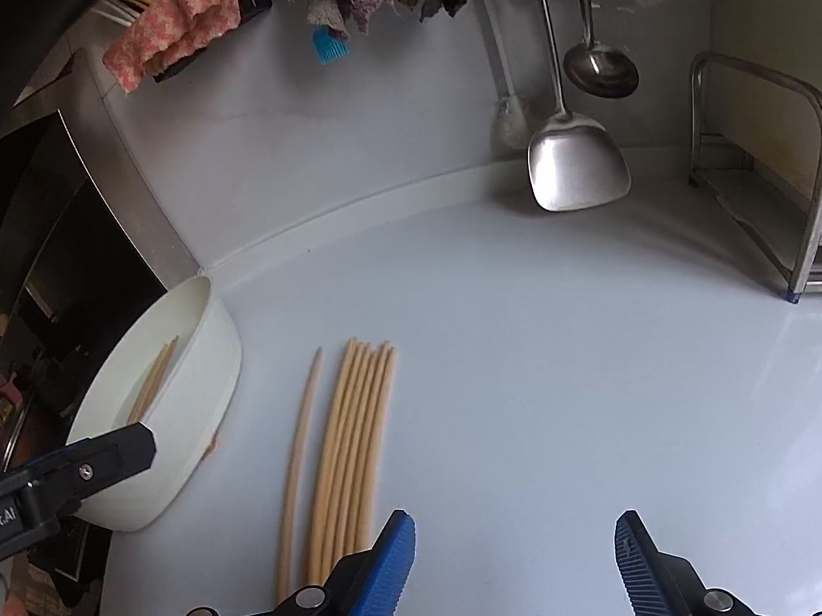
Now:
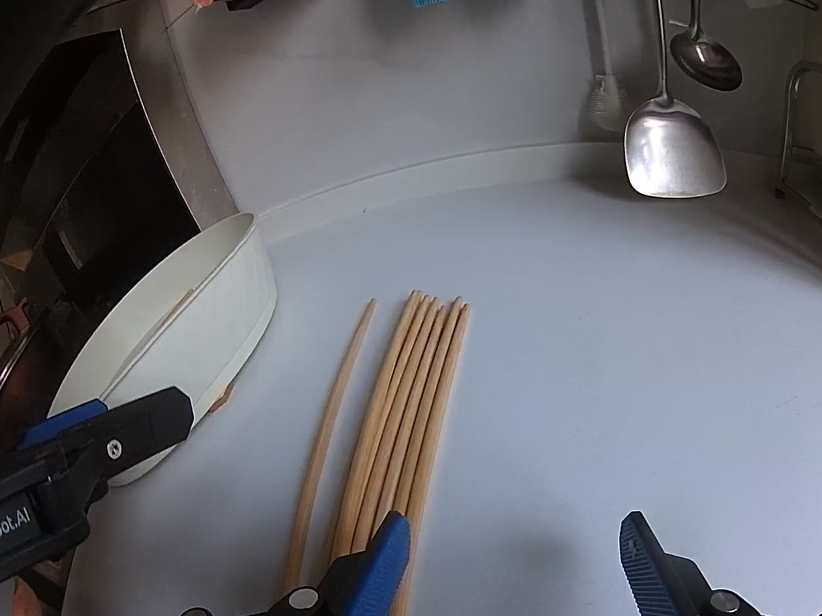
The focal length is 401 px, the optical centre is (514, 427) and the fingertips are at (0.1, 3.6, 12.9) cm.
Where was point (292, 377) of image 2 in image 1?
[264, 422]
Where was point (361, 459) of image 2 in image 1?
[321, 489]
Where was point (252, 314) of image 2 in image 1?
[224, 368]
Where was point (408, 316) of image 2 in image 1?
[347, 362]
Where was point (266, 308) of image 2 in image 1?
[235, 360]
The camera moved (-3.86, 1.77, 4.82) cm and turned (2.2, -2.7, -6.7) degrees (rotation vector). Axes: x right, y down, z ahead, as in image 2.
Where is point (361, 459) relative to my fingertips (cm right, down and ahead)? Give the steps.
In image 1: (321, 489)
Lens distortion: too large to triangulate
Depth ≈ 17.2 cm
Right of the camera ≈ -6.9 cm
Down from the camera ≈ 1.4 cm
From the fingertips = (right, down, depth) - fingertips = (-6.9, 1.4, 17.2) - (0.1, 3.6, 12.9) = (-7.0, -2.2, 4.3) cm
Would closing now pinch that exact spot? no
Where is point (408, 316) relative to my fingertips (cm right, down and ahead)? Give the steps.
In image 1: (347, 362)
Lens distortion: small
Without the rotation = (347, 362) rotated by (-2.2, 2.7, 6.7) degrees = (377, 361)
Disparity in y = 361 - 316 = 45 px
Pixels from centre = 361 - 427 = -66 px
Depth = (focal length × move down - pixels from centre × move ahead) / disparity = (401 × 1.77 - (-66) × 4.82) / 45 = (709.77 - (-318.12)) / 45 = 1027.89 / 45 = 22.8 cm
Right of the camera ≈ -6.4 cm
Down from the camera ≈ -6.7 cm
From the fingertips = (right, down, depth) - fingertips = (-6.4, -6.7, 22.8) - (0.1, 3.6, 12.9) = (-6.5, -10.3, 9.9) cm
Would closing now pinch that exact spot? no
